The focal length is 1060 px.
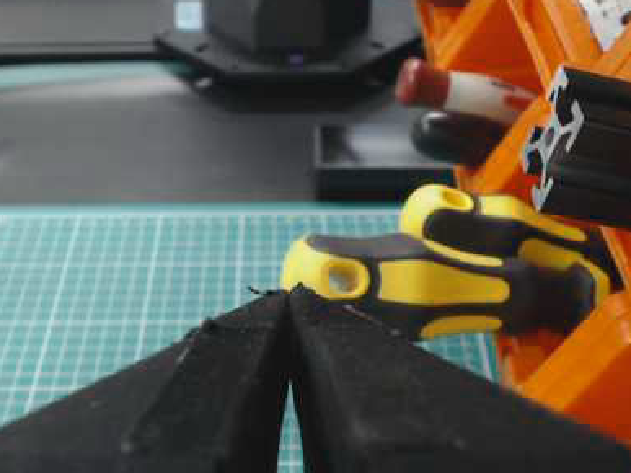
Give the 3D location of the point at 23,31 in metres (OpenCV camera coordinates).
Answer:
(-0.218, -0.153, 0.789)

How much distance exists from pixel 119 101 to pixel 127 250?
0.16 meters

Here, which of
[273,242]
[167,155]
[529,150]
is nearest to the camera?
[529,150]

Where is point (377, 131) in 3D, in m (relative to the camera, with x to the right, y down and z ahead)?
(0.037, -0.064, 0.649)

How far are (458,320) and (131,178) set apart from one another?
1.246ft

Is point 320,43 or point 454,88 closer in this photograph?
point 454,88

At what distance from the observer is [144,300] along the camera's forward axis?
55.2 cm

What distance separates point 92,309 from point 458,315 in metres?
0.30

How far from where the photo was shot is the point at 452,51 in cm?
43.8

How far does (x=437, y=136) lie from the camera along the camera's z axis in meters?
0.37

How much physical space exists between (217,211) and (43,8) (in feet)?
0.99

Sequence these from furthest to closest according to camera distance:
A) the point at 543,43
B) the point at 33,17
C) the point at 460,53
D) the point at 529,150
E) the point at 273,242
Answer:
the point at 33,17, the point at 273,242, the point at 460,53, the point at 543,43, the point at 529,150

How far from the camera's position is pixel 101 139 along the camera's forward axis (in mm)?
670

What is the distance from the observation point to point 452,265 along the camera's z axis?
0.29 meters

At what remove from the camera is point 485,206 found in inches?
12.57

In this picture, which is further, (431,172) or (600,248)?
(431,172)

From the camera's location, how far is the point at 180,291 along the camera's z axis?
1.829 ft

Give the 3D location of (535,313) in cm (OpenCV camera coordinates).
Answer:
(6.3, 2.2, 30.4)

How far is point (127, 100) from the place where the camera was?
70.6 cm

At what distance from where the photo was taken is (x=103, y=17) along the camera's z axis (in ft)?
2.64

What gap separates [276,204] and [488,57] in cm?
21.3

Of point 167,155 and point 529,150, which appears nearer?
point 529,150

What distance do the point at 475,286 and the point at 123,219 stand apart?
0.35 meters
